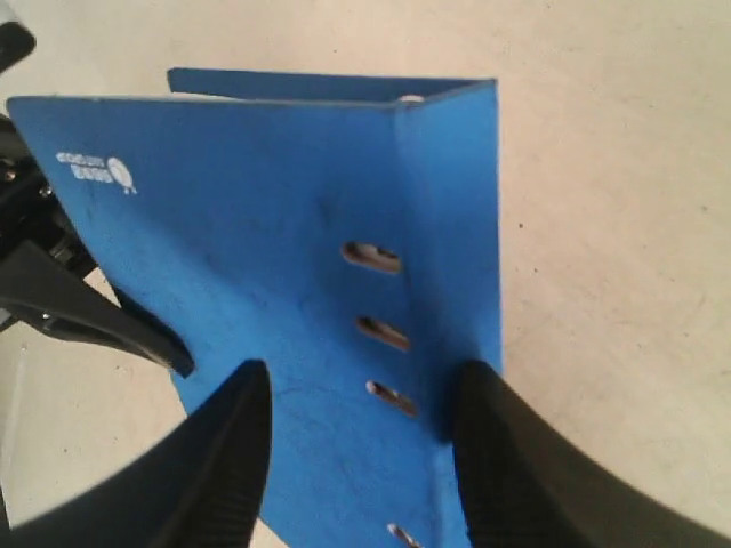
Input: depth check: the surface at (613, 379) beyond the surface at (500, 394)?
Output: yes
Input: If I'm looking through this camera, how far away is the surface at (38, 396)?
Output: In camera coordinates, the surface at (38, 396) has a depth of 43.7 cm.
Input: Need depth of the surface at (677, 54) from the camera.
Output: The distance from the camera to the surface at (677, 54) is 17.7 cm.
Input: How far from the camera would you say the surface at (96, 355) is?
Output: The surface at (96, 355) is at a depth of 38.9 cm.
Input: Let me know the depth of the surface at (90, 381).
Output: From the viewpoint of this photo, the surface at (90, 381) is 38.8 cm away.
